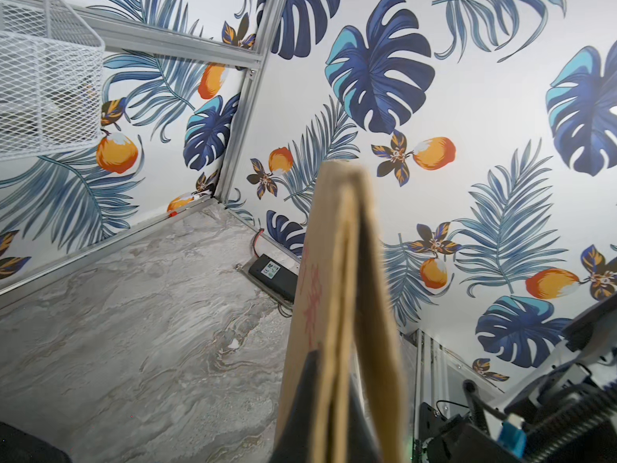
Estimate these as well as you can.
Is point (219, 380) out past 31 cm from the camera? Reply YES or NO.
YES.
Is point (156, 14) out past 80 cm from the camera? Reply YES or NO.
NO.
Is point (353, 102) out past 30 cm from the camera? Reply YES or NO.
YES.
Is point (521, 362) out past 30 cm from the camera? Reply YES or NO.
YES.
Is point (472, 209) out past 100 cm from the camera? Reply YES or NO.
NO.
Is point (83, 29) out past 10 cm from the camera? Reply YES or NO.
YES.
